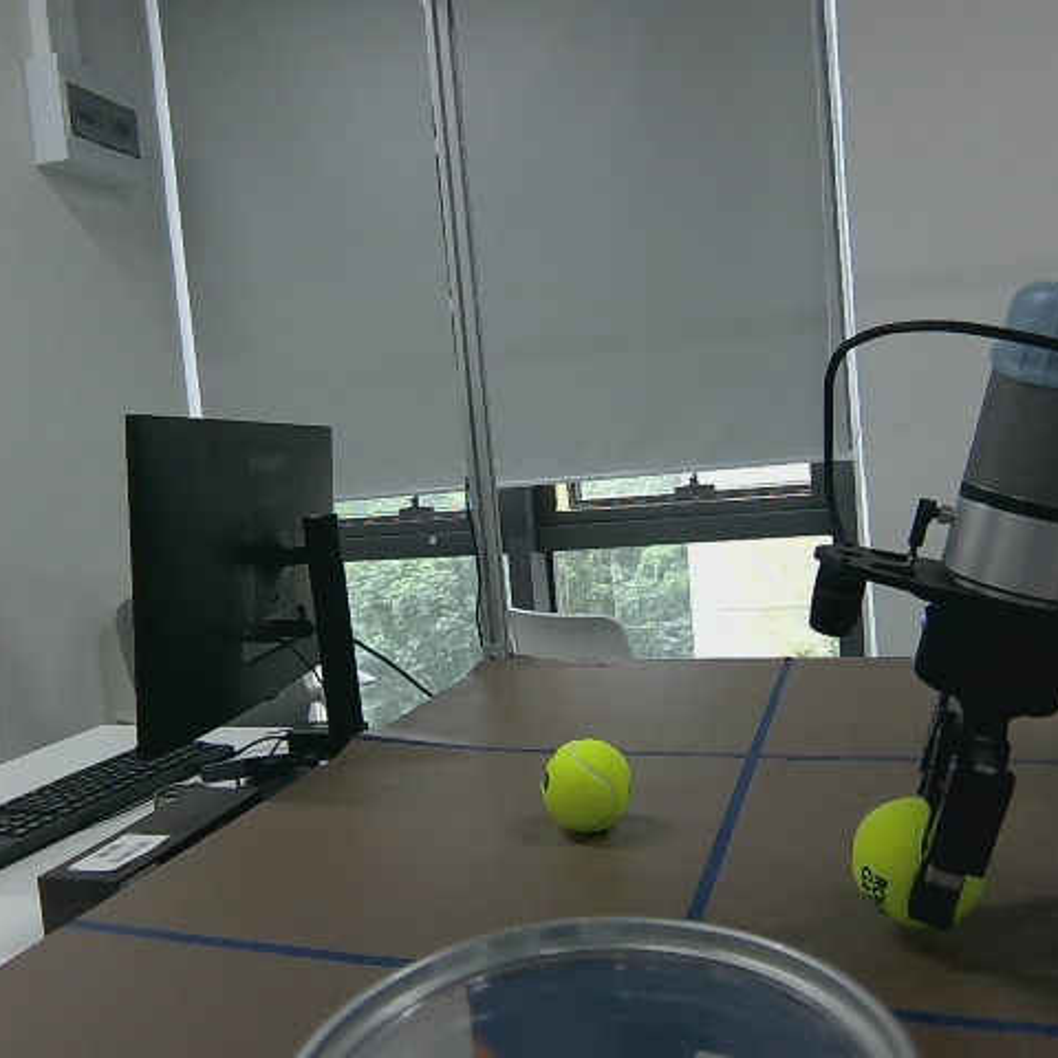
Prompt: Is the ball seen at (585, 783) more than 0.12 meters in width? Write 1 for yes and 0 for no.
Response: 0

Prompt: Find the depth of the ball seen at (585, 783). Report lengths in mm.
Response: Roughly 738 millimeters

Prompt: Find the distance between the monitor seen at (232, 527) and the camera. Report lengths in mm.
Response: Roughly 1090 millimeters

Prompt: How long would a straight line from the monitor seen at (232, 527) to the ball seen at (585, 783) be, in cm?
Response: Roughly 52.9 centimeters

